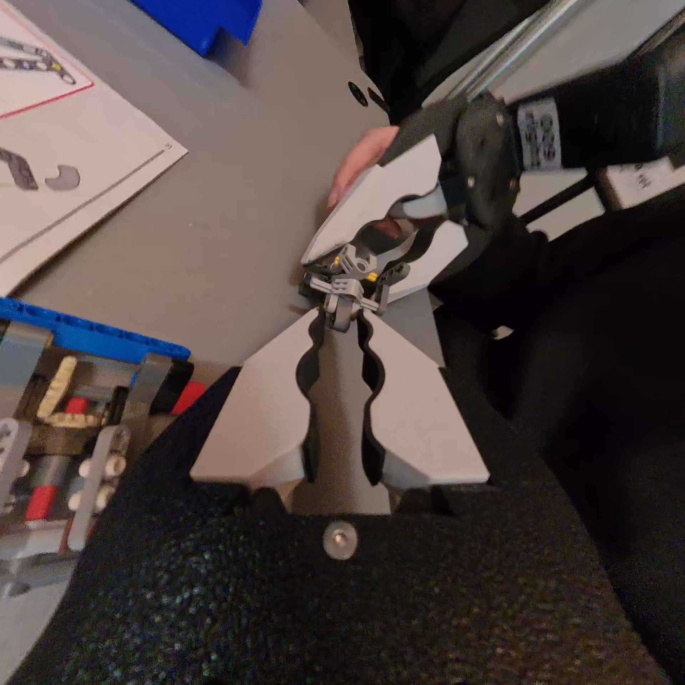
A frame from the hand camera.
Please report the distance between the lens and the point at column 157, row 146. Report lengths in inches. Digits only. 6.0
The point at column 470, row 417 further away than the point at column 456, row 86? nope
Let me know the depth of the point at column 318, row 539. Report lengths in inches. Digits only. 2.0
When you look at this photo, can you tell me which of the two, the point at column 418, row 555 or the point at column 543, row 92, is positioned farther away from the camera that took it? point at column 543, row 92
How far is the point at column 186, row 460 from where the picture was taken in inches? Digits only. 2.6
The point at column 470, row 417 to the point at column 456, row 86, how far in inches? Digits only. 163.0
